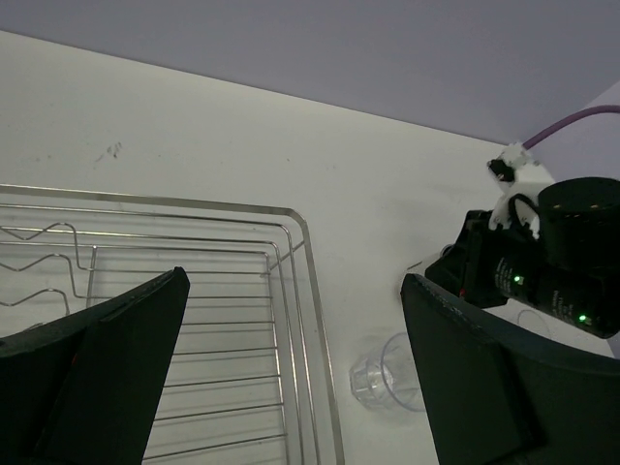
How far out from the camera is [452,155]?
0.78 m

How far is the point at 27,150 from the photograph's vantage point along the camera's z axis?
17.40 inches

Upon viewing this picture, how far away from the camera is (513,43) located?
25.07 inches

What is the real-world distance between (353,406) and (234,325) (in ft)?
0.57

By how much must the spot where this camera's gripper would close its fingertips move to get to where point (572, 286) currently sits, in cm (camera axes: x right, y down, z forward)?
(21.2, 2.2, 14.5)

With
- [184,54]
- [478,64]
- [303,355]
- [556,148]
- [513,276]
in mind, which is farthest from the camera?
[556,148]

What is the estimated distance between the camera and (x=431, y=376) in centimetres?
11.5

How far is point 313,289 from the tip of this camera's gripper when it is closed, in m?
0.24

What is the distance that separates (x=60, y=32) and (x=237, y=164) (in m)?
0.30

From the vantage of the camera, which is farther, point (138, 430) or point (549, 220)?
point (549, 220)

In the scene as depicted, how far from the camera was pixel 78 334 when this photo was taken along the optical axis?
0.08 meters

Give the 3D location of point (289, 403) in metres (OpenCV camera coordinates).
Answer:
(-0.022, 0.191, 0.429)

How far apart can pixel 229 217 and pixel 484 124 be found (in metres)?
0.61

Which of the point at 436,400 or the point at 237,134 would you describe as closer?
the point at 436,400

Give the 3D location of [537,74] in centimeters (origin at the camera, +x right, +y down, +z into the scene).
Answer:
(43.2, -30.4, 70.8)

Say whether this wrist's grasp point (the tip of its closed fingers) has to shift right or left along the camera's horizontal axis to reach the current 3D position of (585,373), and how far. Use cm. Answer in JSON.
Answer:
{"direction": "right", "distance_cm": 4.6}

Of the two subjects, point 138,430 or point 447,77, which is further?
point 447,77

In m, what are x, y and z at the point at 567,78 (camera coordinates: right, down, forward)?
(0.504, -0.304, 0.730)

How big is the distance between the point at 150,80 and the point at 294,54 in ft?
0.73

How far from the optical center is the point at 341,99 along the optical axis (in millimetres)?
694

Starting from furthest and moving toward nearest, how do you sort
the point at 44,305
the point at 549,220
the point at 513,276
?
the point at 44,305, the point at 513,276, the point at 549,220

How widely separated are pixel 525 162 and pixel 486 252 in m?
0.09

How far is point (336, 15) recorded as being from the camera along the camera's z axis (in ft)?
1.80

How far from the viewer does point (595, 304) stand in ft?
0.92

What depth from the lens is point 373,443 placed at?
0.45 metres

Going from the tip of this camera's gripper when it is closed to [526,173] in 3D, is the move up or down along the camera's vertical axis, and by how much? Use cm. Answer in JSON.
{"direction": "up", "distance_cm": 7.4}

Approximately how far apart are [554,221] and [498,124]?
640 mm
